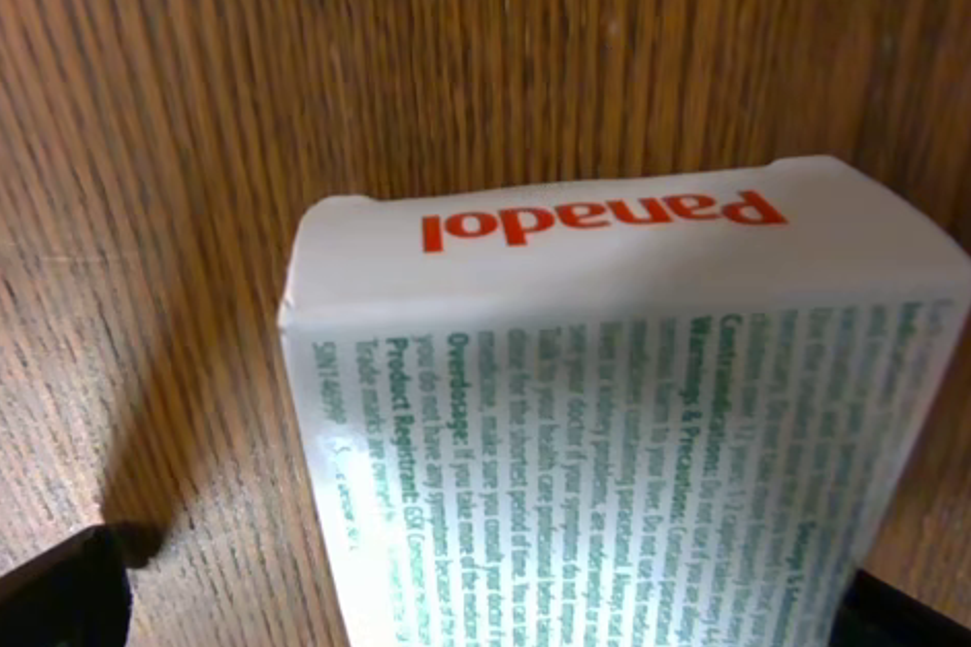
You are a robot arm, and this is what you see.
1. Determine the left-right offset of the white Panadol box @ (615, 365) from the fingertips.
It's 16 mm to the right.
